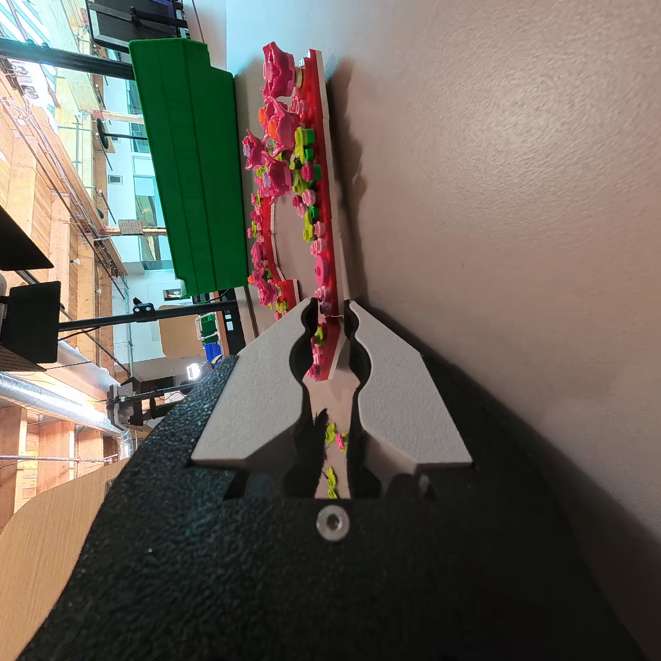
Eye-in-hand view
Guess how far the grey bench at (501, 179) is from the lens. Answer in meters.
Maybe 0.072 m.
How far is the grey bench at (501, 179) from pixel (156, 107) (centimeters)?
About 38.9 cm apart.
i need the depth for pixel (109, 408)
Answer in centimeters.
137.3 cm, roughly.
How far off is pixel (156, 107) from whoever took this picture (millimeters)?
304 mm from the camera.
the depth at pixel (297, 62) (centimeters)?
Approximately 17.1 cm.
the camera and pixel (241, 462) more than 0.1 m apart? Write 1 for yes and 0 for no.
0
